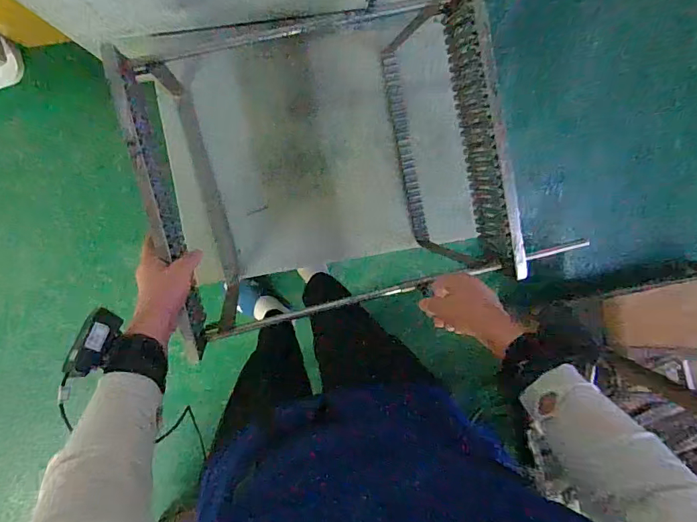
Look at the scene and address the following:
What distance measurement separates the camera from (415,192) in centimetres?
83.9

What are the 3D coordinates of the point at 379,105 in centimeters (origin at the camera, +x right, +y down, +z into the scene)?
(5.5, -28.8, 79.3)

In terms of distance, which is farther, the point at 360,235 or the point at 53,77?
the point at 53,77

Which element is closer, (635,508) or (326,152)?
(635,508)

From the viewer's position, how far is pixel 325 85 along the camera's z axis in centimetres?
76.8

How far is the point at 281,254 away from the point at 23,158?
3.020 feet

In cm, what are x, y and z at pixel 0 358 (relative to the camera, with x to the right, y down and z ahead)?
(-101.0, 28.2, 115.7)

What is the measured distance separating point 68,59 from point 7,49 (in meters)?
0.167

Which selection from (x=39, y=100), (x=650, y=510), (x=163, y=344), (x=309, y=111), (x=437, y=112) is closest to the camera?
(x=650, y=510)

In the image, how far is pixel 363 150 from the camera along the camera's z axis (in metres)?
0.817

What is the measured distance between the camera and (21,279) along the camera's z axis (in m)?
1.155

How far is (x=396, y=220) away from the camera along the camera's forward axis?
841 millimetres

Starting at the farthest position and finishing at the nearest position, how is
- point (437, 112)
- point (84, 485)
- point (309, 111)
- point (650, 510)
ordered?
point (437, 112) → point (309, 111) → point (650, 510) → point (84, 485)

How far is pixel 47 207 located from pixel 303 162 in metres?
0.913

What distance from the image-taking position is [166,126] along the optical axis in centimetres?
71.5

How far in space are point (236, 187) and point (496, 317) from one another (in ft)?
1.629

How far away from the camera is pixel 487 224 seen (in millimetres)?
688

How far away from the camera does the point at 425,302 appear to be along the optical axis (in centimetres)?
62.5

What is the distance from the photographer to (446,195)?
35.83 inches

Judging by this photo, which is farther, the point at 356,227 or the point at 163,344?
the point at 356,227

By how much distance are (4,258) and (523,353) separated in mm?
1349

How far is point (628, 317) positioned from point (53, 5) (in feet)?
2.857

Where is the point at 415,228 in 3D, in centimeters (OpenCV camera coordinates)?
(12.4, -6.5, 84.6)
